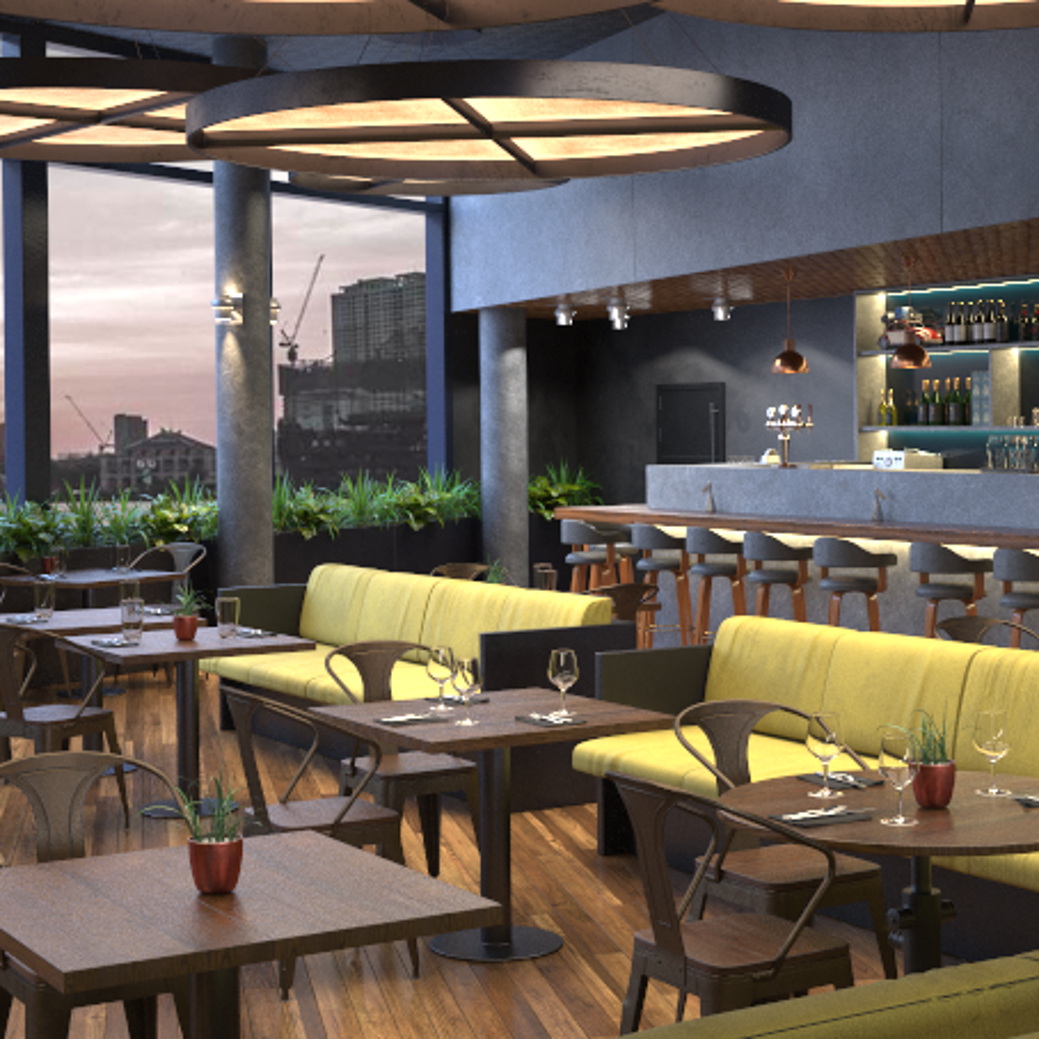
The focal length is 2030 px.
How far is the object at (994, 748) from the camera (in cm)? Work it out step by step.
Edges: (987, 711), (1000, 795)
Actual span ≈ 21.7 cm
Apparent span = √((1000 - 987)² + (795 - 711)²) = 85 px
Distance from the camera = focal length · actual span / apparent span = 2030 · 21.7 / 85 = 518.2 cm
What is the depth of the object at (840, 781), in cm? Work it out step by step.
Edges: (799, 781), (884, 780)
Actual span ≈ 22.4 cm
Apparent span = √((884 - 799)² + (781 - 780)²) = 85 px
Distance from the camera = focal length · actual span / apparent span = 2030 · 22.4 / 85 = 535.0 cm
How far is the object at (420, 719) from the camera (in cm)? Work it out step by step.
Edges: (379, 721), (450, 716)
Actual span ≈ 23.0 cm
Apparent span = √((450 - 379)² + (721 - 716)²) = 71 px
Distance from the camera = focal length · actual span / apparent span = 2030 · 23.0 / 71 = 657.6 cm
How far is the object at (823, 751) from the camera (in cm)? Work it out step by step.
Edges: (820, 713), (827, 799)
Actual span ≈ 22.1 cm
Apparent span = √((827 - 820)² + (799 - 713)²) = 86 px
Distance from the camera = focal length · actual span / apparent span = 2030 · 22.1 / 86 = 521.7 cm
